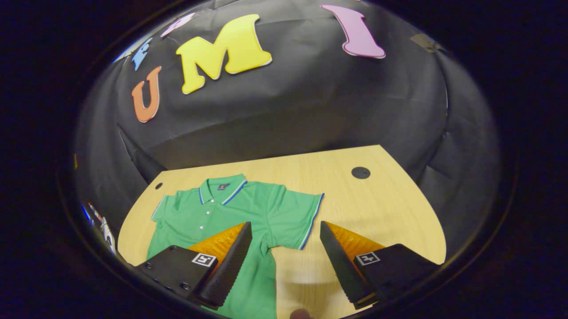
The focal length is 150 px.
Tell me how far into the scene pixel (178, 184) sits, measured from the camera. Give it in m. Return JSON.
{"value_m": 0.477}
Between pixel (178, 184) and pixel (354, 202), what's the distance in m? Return JSON.
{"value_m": 0.637}
Estimate how far from the lens pixel (183, 107) is. Give it in m. Return JSON.
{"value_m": 0.402}
Depth to pixel (239, 210), please. Give it in m. Return JSON.
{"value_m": 0.318}
